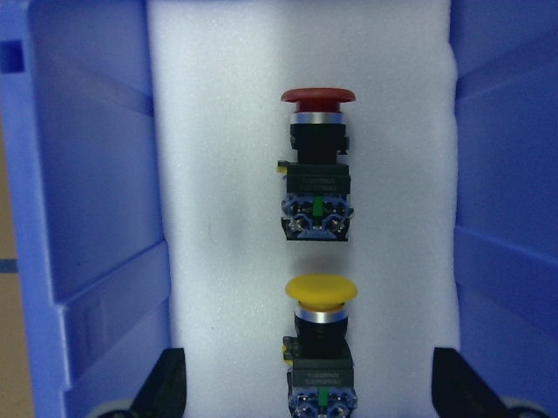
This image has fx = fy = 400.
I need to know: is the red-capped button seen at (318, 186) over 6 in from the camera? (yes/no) Yes.
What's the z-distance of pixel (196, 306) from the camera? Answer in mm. In camera coordinates, pixel (196, 306) has a depth of 241 mm.
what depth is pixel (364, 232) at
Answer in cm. The depth of pixel (364, 232) is 23.5 cm.
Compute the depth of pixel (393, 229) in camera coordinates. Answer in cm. Relative to the camera, pixel (393, 229) sits at a depth of 23.4 cm.
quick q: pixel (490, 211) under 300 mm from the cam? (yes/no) Yes.
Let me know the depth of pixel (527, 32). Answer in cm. The camera is separated from pixel (527, 32) by 16.0 cm.
